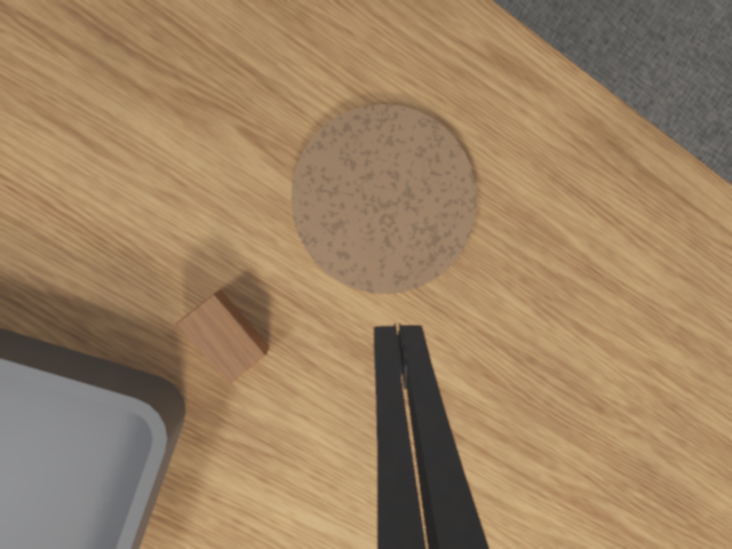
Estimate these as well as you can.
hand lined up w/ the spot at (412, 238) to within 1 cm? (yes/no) no
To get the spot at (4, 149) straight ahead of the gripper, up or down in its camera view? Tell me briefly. The answer is up.
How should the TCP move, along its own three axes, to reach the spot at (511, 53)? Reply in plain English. 7.1 cm to the right, 6.5 cm up and 16.0 cm forward from the fingertips.
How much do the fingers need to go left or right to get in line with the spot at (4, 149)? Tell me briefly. It's 17.5 cm to the left.
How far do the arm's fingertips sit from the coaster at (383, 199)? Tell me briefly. The coaster is 11.9 cm away.
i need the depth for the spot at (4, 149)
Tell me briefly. Maybe 22.3 cm.
